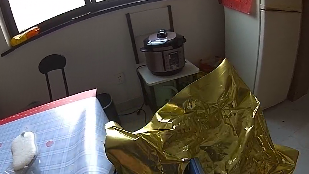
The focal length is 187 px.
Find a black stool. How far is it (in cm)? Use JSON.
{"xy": [52, 62], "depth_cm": 110.8}
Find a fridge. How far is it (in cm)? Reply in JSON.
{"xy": [271, 12], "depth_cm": 90.1}
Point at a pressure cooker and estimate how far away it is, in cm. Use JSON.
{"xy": [164, 51], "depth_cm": 112.2}
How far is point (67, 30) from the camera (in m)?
1.179
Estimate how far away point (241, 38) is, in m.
1.245
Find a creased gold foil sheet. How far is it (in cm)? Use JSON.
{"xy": [198, 136], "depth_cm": 13.2}
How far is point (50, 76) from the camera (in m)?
1.296
